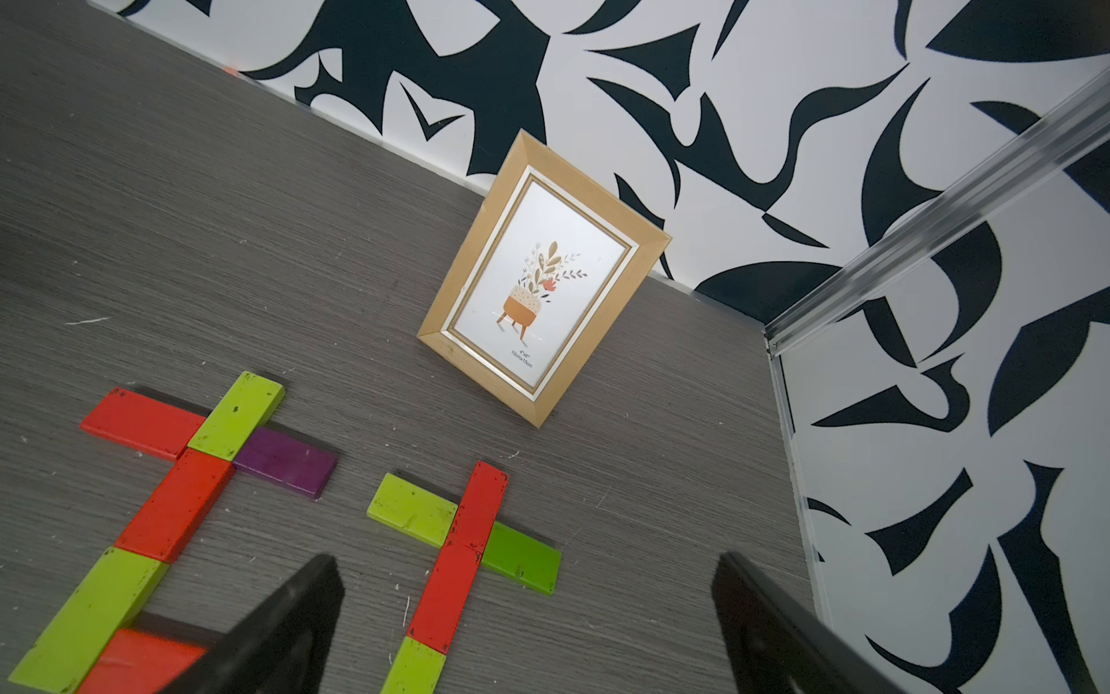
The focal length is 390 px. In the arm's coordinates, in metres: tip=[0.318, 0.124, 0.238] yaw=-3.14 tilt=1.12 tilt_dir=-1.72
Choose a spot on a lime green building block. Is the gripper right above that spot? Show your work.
Lime green building block: pixel (406, 507)
Spot straight below the gripper: (443, 624)
Offset right in the picture ~ -0.036 m
Offset up in the picture ~ 0.066 m
Picture right, in the arm's axes = (cos(yaw), sin(yaw)) = (cos(-3.14), sin(-3.14)) = (-1.000, -0.002)
Picture up, in the arm's axes = (-sin(yaw), cos(yaw)) = (0.002, -1.000)
Move = offset right * picture right + offset up * picture up = -0.036 * (-1.000, -0.002) + 0.066 * (0.002, -1.000) = (0.036, -0.066) m
Target = tip + move = (0.318, 0.124) + (0.036, -0.066) = (0.354, 0.058) m
Length of the move = sqrt(0.036**2 + (-0.066)**2) = 0.075 m
Lined up (within 0.02 m)? 0.075 >= 0.02, so no
